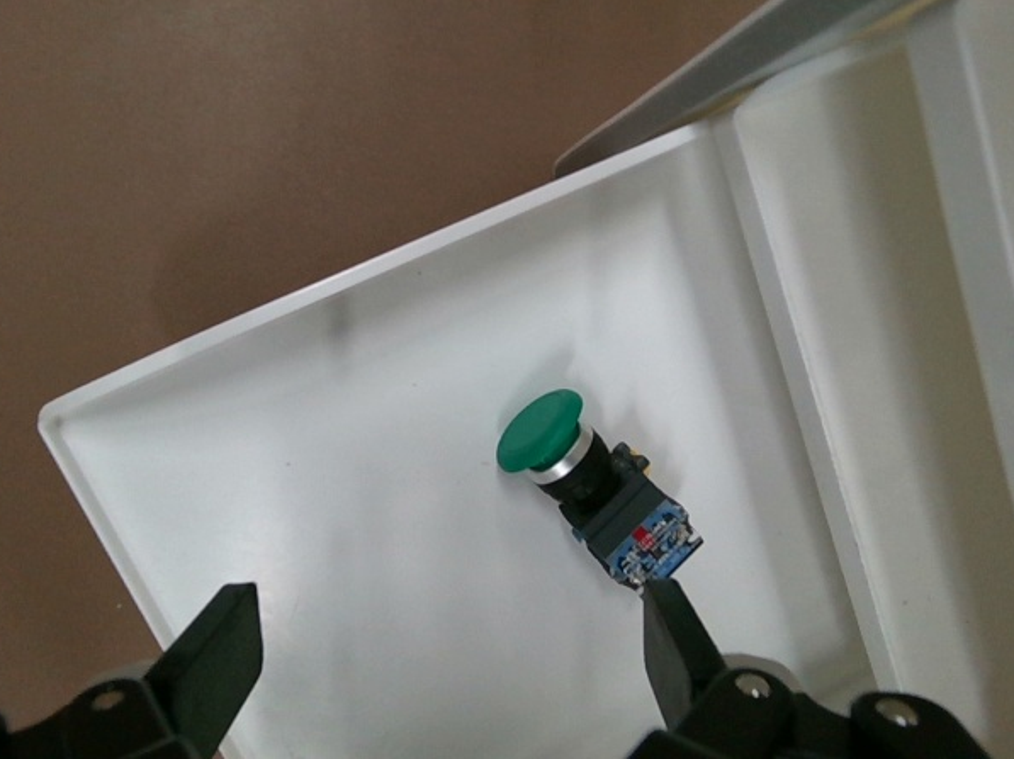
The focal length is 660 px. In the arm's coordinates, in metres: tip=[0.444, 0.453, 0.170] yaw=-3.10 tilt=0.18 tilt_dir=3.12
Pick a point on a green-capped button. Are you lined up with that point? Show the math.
Green-capped button: at (544, 433)
Where the gripper would land: (421, 480)
Offset right in the picture ≈ 0.041 m
Offset up in the picture ≈ 0.023 m
Picture right, in the arm's axes = (cos(yaw), sin(yaw)) = (cos(-3.10), sin(-3.10)) = (-0.999, -0.042)
Picture up, in the arm's axes = (-sin(yaw), cos(yaw)) = (0.042, -0.999)
Move = offset right × picture right + offset up × picture up = 0.041 × (-0.999, -0.042) + 0.023 × (0.042, -0.999) = (-0.040, -0.025) m
Target = tip + move = (0.444, 0.453) + (-0.040, -0.025) = (0.404, 0.428) m
Length of the move = √((-0.040)² + (-0.025)²) = 0.047 m
Lined up (within 0.02 m)? 0.047 ≥ 0.02, so no
